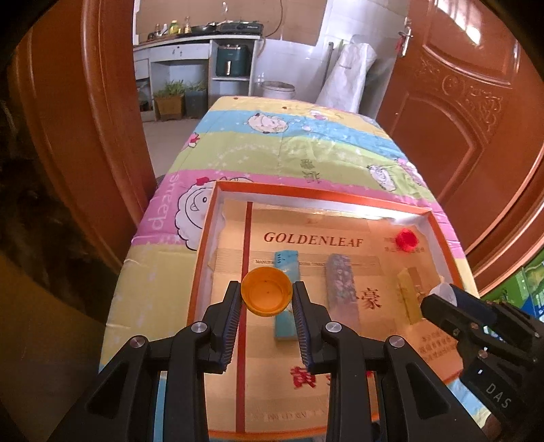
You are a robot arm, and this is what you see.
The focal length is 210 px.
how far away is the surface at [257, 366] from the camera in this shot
135 mm

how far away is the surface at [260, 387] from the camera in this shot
122 mm

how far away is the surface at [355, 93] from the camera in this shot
1093 mm

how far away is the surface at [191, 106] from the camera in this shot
1422 mm

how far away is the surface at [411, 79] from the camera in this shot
570 mm

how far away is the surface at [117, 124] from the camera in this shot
146 mm

